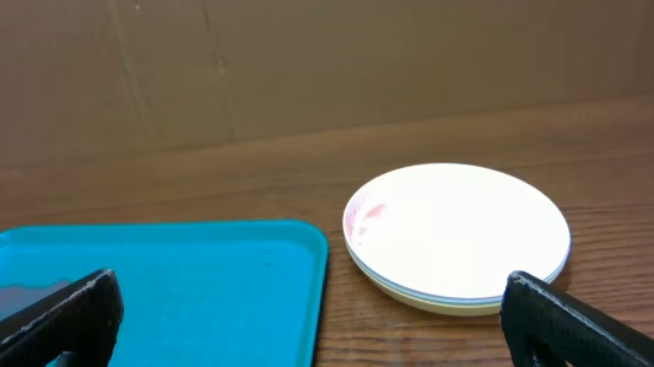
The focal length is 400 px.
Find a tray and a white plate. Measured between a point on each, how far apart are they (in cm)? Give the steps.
Tray: pixel (221, 280), depth ≈ 36.0 cm
White plate: pixel (450, 225), depth ≈ 37.8 cm
Difference across the image ≈ 21.9 cm
Depth difference = 37.8 − 36.0 = 1.8 cm
Distance = √(difference across the image² + depth difference²) = √(21.9² + 1.8²) = 22.0 cm
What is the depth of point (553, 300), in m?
0.08
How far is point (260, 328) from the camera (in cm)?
30.7
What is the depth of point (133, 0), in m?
0.56
